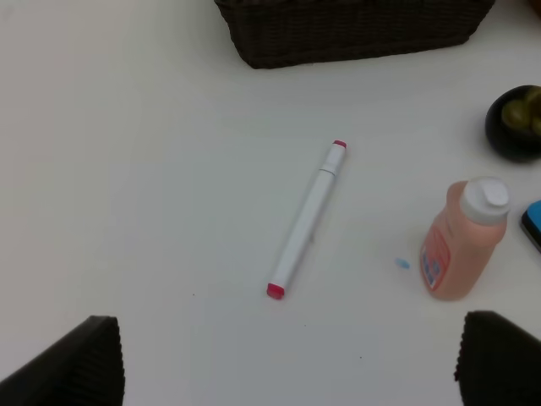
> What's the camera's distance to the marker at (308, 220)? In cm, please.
39.4 cm.
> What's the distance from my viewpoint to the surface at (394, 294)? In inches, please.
14.5 in.
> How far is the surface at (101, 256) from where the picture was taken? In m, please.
0.387 m.
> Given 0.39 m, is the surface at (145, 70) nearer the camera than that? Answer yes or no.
No.
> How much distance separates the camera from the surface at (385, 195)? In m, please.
0.417 m.
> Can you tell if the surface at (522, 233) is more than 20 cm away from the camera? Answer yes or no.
Yes.
